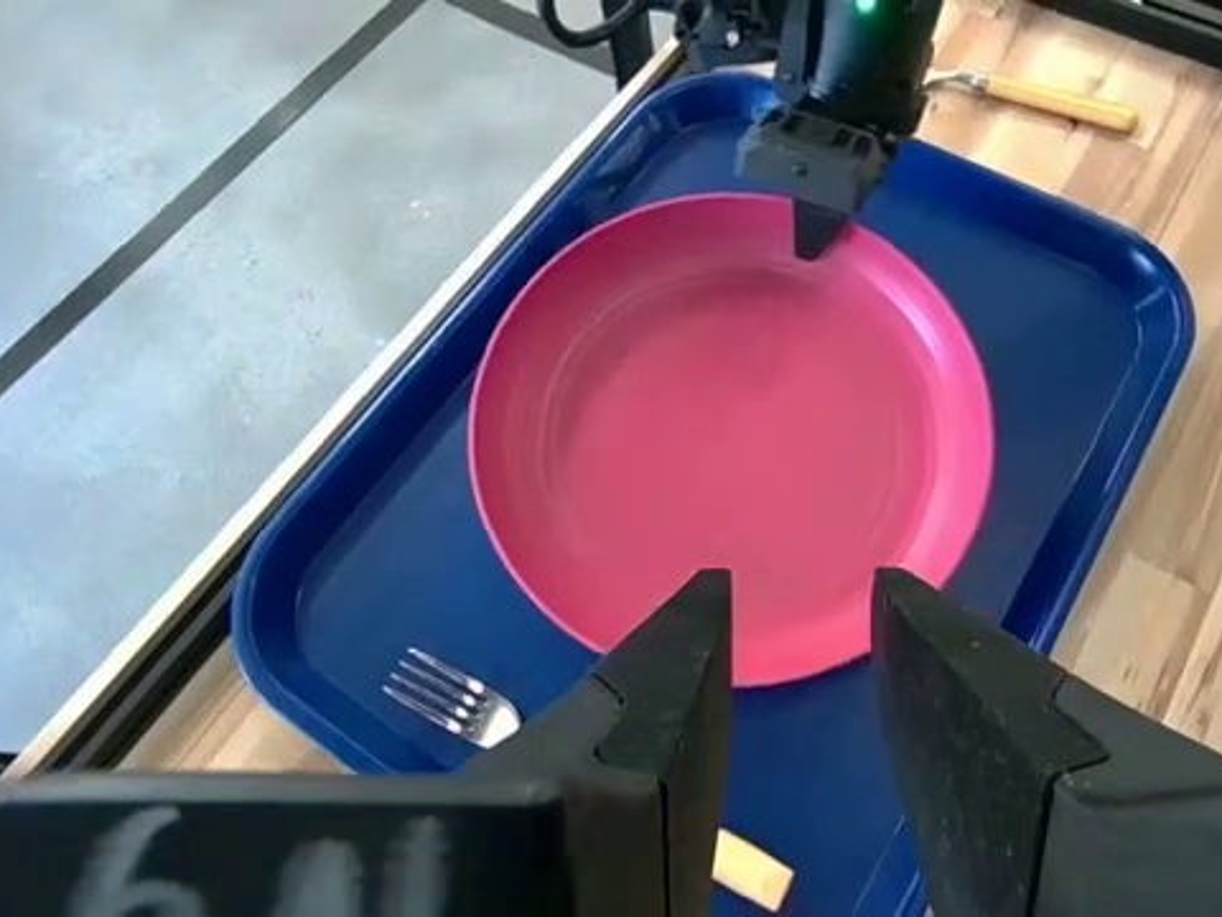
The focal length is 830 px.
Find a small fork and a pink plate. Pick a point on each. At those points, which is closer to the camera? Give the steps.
Small fork: pixel (428, 686), depth ≈ 39.6 cm
Pink plate: pixel (734, 403), depth ≈ 43.9 cm
Depths: 39.6 < 43.9
Closer: small fork
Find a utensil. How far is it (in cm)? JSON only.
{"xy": [1101, 113], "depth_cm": 52.5}
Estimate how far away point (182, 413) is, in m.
1.46
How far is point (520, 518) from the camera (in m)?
0.39
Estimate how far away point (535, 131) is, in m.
1.68
